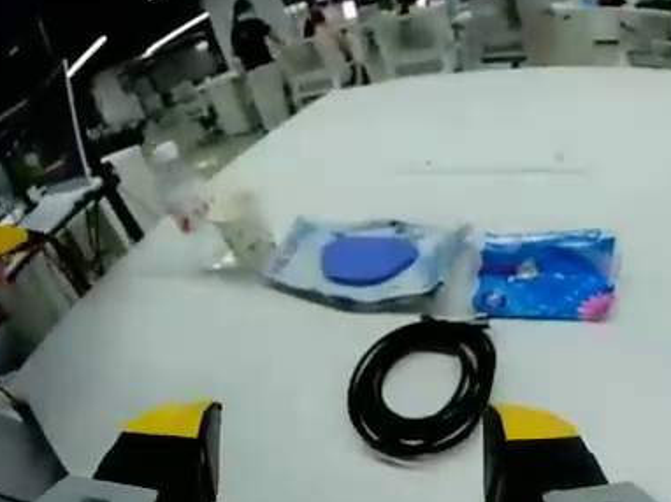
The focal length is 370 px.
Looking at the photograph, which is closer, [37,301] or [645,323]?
[645,323]

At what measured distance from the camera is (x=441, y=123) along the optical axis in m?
0.66

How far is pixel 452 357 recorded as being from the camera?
27.4cm

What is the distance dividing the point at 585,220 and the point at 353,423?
1.029 ft

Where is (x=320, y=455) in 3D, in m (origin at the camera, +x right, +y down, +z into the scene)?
(-0.011, 0.150, 0.243)

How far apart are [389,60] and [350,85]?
0.55 meters

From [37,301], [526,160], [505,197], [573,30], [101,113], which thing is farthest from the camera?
[101,113]

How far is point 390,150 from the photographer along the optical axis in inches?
24.84

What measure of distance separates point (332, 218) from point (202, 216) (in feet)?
0.57

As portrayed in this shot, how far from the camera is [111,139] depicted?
4.32 m

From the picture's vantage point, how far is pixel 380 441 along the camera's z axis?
232mm

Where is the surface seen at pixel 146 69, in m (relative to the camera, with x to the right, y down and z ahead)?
(-2.700, -2.534, 4.319)

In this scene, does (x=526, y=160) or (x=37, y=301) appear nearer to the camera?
(x=526, y=160)

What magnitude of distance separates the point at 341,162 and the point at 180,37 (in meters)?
5.15

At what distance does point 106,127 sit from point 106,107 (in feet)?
0.91

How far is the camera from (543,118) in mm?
564

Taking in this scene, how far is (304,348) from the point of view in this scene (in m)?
0.33

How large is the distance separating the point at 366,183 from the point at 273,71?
3177mm

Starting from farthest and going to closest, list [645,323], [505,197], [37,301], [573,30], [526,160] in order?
[573,30] > [37,301] > [526,160] > [505,197] > [645,323]

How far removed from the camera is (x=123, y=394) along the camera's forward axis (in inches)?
13.62

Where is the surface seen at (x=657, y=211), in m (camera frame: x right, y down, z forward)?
(0.362, -0.038, 0.300)

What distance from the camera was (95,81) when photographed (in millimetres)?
3969

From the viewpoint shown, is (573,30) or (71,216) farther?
(573,30)
